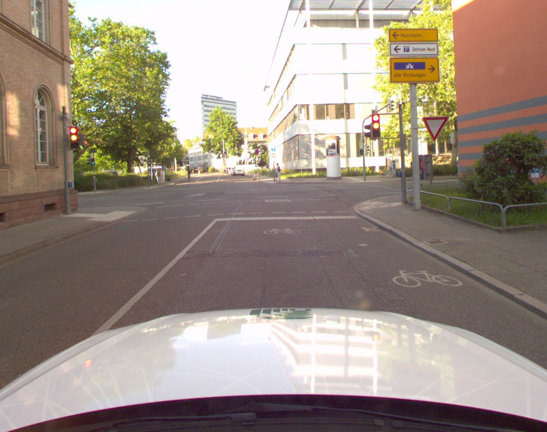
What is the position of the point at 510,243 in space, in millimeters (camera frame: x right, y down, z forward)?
(4139, 446, 6663)

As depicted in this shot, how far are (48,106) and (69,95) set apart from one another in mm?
1384

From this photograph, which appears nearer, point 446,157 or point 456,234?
point 456,234

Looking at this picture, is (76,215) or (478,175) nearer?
(478,175)

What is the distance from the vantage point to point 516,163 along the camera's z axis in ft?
28.0

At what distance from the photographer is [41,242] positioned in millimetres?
8780

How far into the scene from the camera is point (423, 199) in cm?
1205

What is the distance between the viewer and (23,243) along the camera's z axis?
864cm

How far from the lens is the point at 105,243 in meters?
8.78

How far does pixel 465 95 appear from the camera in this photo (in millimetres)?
15889

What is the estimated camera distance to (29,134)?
468 inches

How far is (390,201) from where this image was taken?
48.3 ft

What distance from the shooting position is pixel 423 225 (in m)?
8.99

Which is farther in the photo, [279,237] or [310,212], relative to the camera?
[310,212]

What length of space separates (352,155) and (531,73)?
35089 millimetres

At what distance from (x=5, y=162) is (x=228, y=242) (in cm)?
758

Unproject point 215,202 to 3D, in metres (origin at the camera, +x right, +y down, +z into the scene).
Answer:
(-2.57, -0.66, 16.93)

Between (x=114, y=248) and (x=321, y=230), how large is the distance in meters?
4.68

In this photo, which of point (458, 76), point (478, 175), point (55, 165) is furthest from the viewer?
point (458, 76)

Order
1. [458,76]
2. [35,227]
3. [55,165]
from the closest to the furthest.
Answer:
[35,227]
[55,165]
[458,76]

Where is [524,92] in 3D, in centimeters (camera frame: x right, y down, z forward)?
(870, -423, 1253)

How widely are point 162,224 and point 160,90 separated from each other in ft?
88.9

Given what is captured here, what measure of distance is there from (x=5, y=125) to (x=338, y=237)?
985 cm
